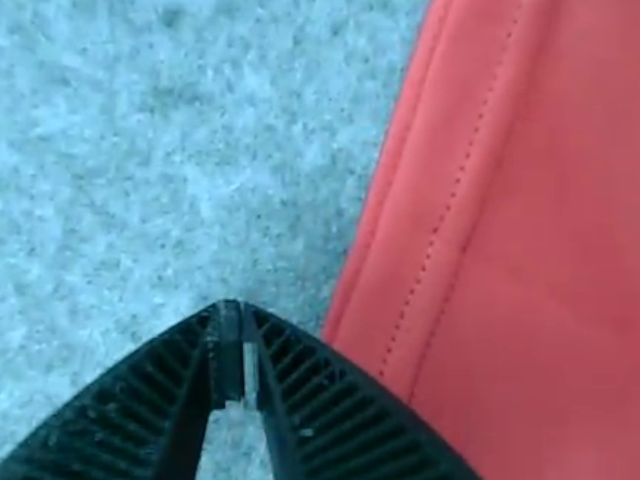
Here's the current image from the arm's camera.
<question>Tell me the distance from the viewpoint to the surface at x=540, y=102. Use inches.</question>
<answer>Estimated at 5.0 in.</answer>
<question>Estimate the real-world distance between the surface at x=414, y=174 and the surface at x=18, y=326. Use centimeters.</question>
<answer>The distance is about 7.9 cm.</answer>
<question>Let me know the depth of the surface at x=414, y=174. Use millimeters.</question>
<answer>About 125 mm.</answer>
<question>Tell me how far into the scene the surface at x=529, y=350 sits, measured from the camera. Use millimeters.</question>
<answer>Maybe 135 mm.</answer>
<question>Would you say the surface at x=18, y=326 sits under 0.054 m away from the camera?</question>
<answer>No.</answer>
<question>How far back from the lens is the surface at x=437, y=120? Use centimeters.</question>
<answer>Estimated at 12.4 cm.</answer>
